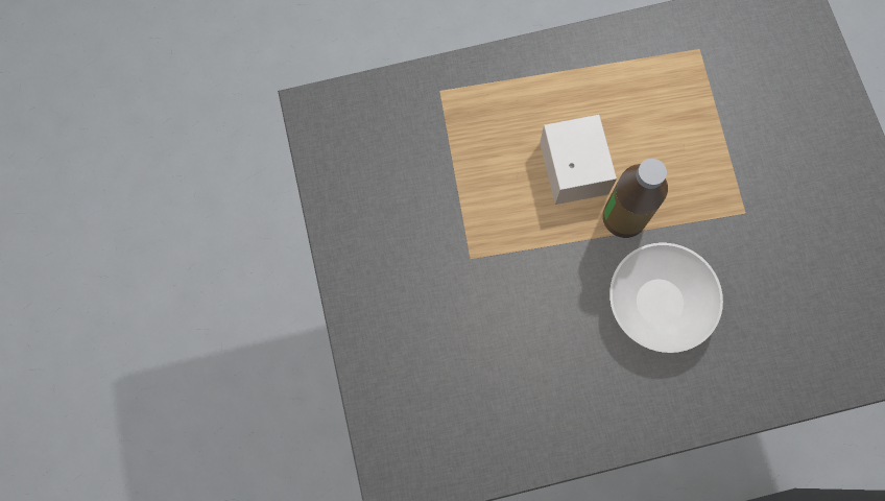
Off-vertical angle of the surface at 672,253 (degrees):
42
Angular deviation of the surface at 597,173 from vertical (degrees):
90
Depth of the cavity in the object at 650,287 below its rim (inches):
1.2
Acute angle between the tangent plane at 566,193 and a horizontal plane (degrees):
89
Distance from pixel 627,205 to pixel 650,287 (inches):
5.3
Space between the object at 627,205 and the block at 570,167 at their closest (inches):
0.3
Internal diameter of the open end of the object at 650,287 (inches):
5.0
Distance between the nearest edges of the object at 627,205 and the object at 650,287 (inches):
0.9
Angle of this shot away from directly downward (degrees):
16
